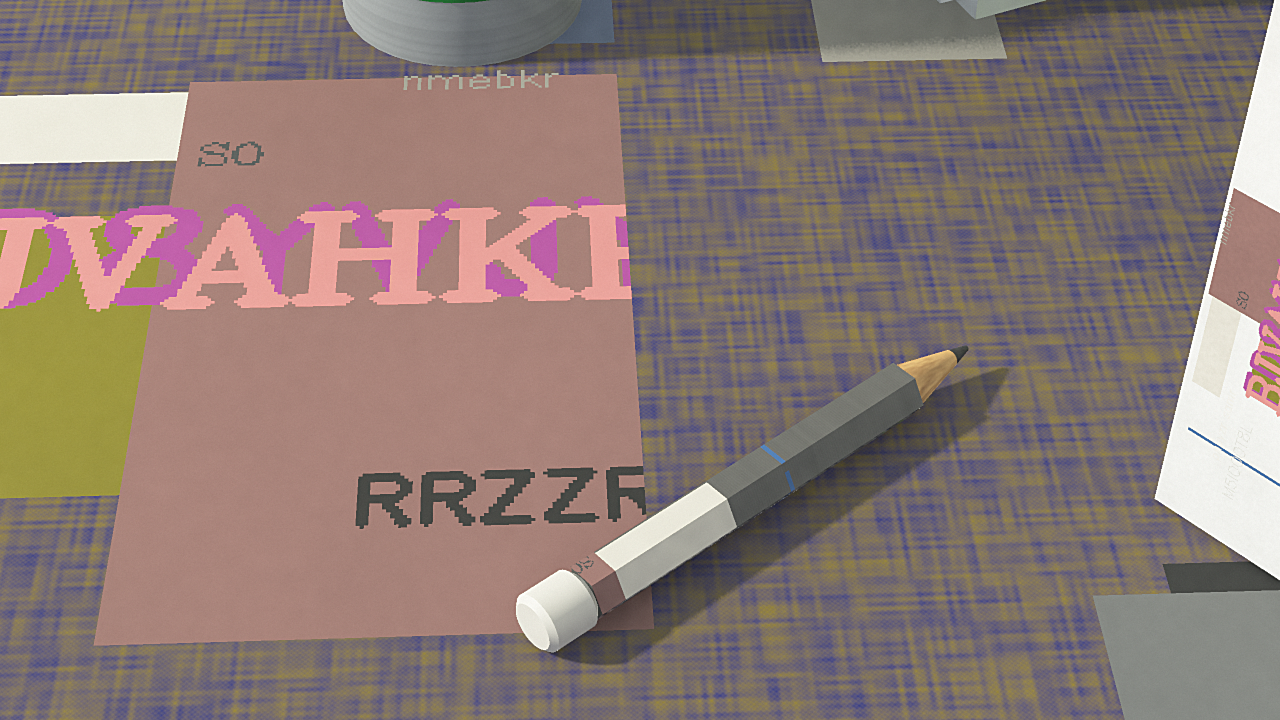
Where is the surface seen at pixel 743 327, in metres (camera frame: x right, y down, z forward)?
(0.018, -0.006, 0.386)

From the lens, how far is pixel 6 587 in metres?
0.340

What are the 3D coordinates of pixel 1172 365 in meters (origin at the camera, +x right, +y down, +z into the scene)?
(0.091, 0.001, 0.380)

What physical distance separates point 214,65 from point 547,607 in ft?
0.541

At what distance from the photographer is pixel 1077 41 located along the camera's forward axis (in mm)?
450

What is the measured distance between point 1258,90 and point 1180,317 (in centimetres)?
9.3

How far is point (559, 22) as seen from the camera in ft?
1.468

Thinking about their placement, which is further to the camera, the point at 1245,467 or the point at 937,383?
the point at 937,383

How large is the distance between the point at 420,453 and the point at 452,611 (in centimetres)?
3.4

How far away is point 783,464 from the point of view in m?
0.349

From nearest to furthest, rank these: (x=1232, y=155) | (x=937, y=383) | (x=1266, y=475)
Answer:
(x=1266, y=475)
(x=937, y=383)
(x=1232, y=155)

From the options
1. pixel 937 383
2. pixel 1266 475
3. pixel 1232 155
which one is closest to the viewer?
pixel 1266 475

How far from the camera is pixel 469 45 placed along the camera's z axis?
1.439 ft

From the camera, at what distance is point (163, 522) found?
351 millimetres

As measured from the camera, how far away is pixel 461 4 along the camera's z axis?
1.417 feet

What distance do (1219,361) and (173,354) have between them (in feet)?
0.565

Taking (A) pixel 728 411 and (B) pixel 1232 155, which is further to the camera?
(B) pixel 1232 155

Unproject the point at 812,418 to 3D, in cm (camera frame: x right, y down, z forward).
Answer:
(2.8, 0.9, 35.6)

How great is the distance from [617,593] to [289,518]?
5.6cm

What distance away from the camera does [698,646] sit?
33.3 cm

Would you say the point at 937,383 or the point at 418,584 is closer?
the point at 418,584

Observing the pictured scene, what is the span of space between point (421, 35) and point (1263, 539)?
7.54 inches

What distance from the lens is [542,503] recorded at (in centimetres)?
35.5
